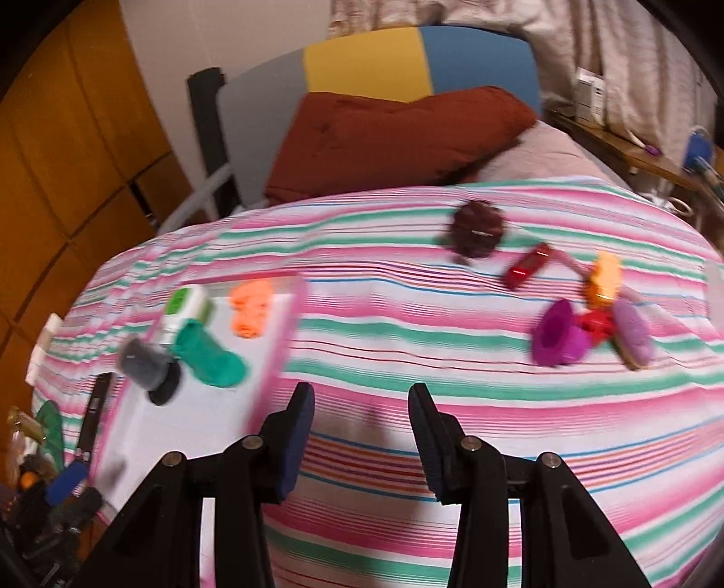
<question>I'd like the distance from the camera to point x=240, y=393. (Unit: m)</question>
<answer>0.216 metres</answer>
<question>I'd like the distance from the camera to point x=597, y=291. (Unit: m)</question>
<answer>0.195 metres</answer>
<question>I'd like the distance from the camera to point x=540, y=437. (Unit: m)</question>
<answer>0.152 metres</answer>
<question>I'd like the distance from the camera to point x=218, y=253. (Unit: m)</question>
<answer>0.381 metres</answer>
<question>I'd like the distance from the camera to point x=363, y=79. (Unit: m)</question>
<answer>0.623 metres</answer>
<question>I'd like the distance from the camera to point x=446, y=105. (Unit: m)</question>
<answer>0.388 metres</answer>
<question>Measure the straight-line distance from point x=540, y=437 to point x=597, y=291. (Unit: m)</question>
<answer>0.157 metres</answer>
